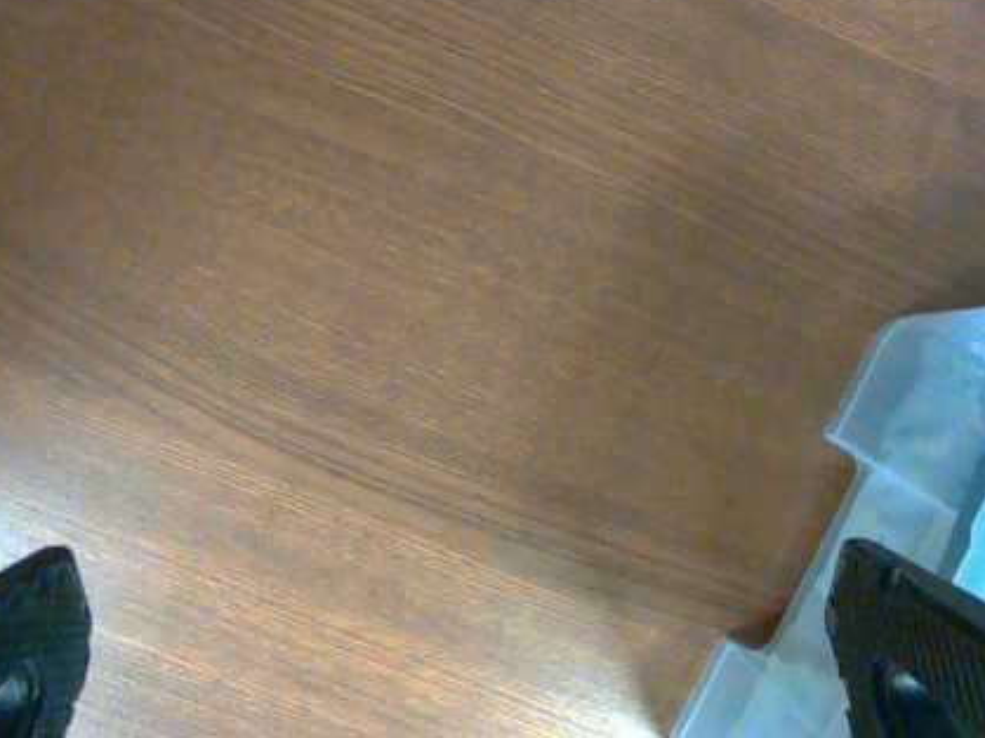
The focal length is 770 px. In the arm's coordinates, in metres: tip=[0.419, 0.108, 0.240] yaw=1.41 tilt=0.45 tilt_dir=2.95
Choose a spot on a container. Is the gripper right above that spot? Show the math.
Container: at (983, 383)
Spot straight below the gripper: (451, 385)
Offset right in the image: about 0.195 m
Offset up in the image: about 0.010 m
Image right, in the arm's axes = (cos(yaw), sin(yaw)) = (cos(1.41), sin(1.41)) = (0.160, 0.987)
Image up, in the arm's axes = (-sin(yaw), cos(yaw)) = (-0.987, 0.160)
Move = offset right * image right + offset up * image up = 0.195 * (0.160, 0.987) + 0.010 * (-0.987, 0.160) = (0.021, 0.194) m
Target = tip + move = (0.419, 0.108) + (0.021, 0.194) = (0.440, 0.302) m
Distance to move = sqrt(0.021^2 + 0.194^2) = 0.195 m
Lined up (within 0.02 m)? 0.195 >= 0.02, so no
